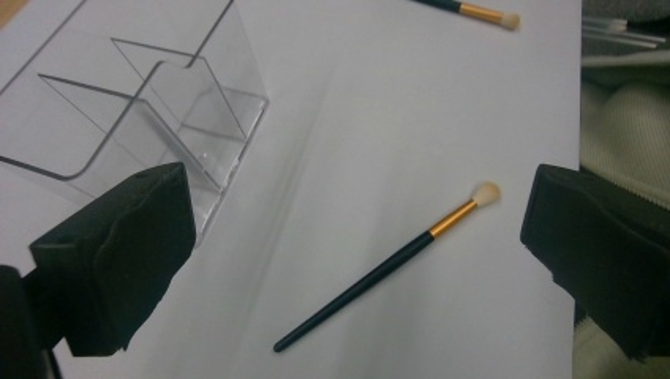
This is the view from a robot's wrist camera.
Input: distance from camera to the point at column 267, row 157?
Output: It's roughly 24.3 cm from the lens.
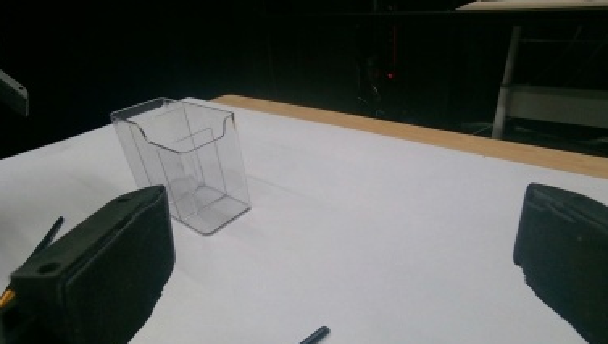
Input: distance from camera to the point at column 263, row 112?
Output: It's roughly 68.6 cm from the lens.
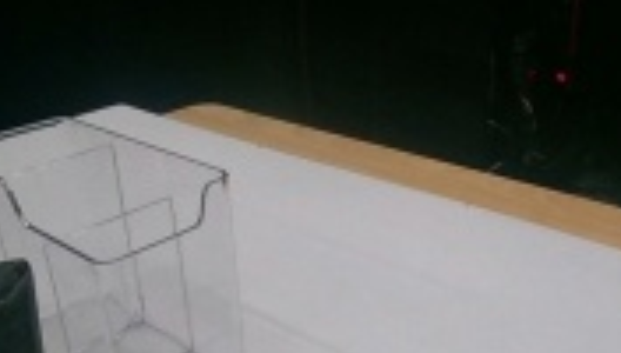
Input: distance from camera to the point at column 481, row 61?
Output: It's roughly 174.1 cm from the lens.
